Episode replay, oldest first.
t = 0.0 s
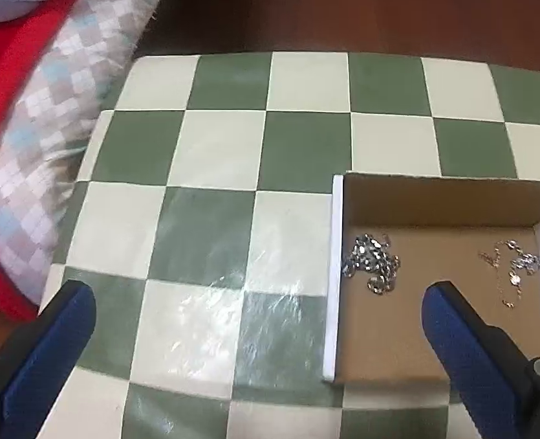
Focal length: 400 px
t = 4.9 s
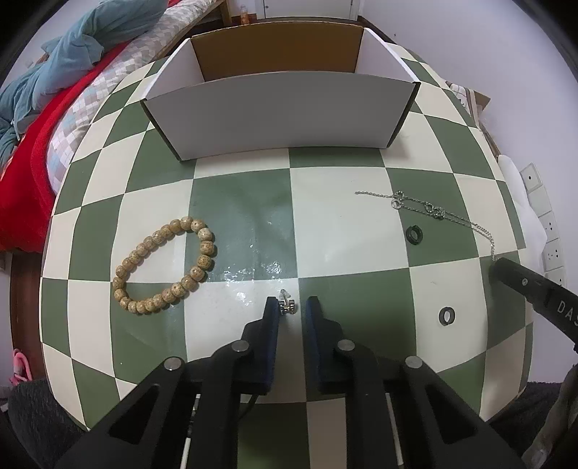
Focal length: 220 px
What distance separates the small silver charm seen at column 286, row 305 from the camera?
about 0.128 metres
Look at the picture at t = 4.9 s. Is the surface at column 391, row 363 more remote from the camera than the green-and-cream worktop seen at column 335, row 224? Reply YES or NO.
NO
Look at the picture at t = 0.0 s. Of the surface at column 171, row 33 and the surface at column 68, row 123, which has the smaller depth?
the surface at column 68, row 123
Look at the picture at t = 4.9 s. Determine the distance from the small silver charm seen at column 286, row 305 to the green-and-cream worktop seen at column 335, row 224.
about 0.061 metres
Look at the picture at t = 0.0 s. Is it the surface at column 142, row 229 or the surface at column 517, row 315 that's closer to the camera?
the surface at column 517, row 315
